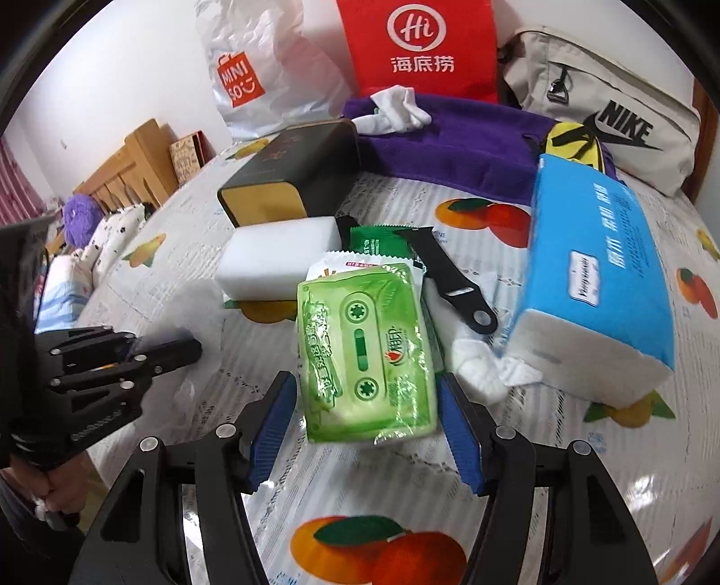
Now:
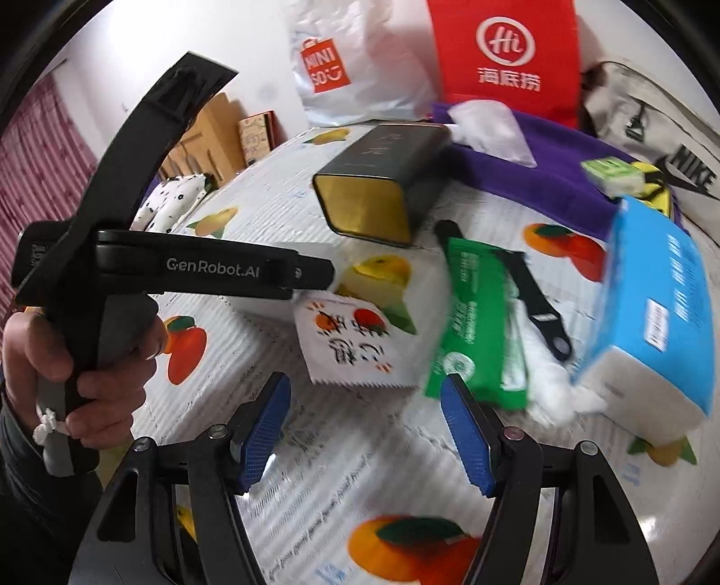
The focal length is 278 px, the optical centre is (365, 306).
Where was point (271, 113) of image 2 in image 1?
[199, 133]
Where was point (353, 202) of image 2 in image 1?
[256, 210]
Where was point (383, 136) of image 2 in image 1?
[285, 140]
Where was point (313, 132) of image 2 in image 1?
[236, 146]
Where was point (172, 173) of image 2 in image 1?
[113, 206]
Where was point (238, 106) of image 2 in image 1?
[168, 130]
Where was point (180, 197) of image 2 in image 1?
[122, 230]
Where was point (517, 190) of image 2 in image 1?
[428, 170]
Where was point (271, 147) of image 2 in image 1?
[201, 168]
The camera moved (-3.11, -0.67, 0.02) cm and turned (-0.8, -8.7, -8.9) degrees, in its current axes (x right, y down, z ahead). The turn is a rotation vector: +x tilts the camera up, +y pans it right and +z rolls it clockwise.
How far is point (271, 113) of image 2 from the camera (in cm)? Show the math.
Same point in image 1: (199, 133)
Lens distortion: too large to triangulate
Depth: about 66.8 cm
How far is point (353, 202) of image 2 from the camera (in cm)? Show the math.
Same point in image 1: (256, 210)
Lens distortion: too large to triangulate
Depth: about 19.9 cm
